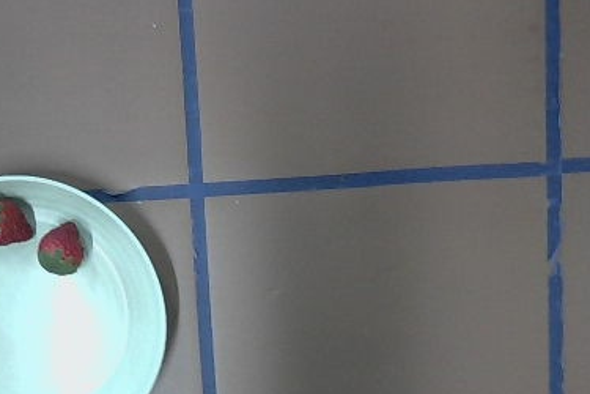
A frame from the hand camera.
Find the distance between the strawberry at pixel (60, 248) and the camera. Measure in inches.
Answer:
19.3
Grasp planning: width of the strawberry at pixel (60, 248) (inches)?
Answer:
1.2
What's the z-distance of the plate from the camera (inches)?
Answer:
20.6
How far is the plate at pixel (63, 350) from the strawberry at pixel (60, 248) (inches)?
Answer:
3.1
